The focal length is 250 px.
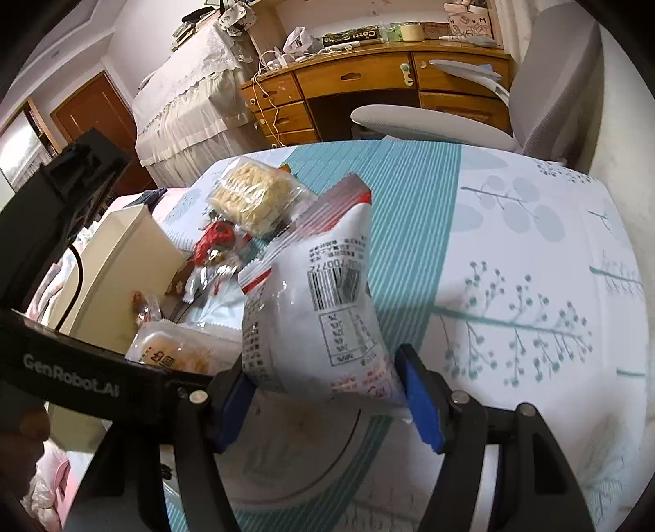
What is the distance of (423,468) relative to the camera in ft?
0.335

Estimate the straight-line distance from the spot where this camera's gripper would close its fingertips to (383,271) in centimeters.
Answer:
7.7

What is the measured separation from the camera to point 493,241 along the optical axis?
0.161 m

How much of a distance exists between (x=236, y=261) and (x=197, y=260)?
45mm

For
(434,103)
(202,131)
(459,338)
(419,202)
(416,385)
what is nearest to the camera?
(416,385)

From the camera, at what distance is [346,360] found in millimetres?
88

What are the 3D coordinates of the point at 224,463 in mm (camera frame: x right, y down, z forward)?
(-74, 128, 132)

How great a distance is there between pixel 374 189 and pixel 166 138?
1.854 m

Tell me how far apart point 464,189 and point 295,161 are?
8.66 inches

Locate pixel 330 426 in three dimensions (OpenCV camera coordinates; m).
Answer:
(0.001, 0.086, 0.132)

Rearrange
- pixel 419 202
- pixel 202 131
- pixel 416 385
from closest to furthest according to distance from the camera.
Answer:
pixel 416 385 → pixel 419 202 → pixel 202 131

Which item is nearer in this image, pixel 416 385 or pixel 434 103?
pixel 416 385

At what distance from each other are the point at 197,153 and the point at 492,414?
177.9 cm

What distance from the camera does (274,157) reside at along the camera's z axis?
343mm

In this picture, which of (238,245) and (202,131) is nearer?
(238,245)

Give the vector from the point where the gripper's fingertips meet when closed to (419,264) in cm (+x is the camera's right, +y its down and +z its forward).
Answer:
(6.4, -4.9, 4.3)

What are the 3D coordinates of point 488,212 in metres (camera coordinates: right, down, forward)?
(0.135, -0.059, 0.176)

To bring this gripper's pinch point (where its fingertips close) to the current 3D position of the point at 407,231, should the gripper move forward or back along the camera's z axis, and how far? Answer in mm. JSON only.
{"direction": "forward", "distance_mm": 62}

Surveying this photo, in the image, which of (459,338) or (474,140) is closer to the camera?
(459,338)

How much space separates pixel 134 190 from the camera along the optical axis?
2370 millimetres

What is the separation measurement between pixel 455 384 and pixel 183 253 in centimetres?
30.9

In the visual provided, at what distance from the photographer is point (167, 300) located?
9.13 inches

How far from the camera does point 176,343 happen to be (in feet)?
0.424

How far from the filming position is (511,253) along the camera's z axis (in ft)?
0.496

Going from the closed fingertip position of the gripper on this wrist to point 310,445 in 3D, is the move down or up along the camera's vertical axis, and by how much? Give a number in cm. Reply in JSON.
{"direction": "down", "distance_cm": 6.2}

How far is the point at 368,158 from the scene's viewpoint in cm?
26.3

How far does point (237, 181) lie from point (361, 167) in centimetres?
13.5
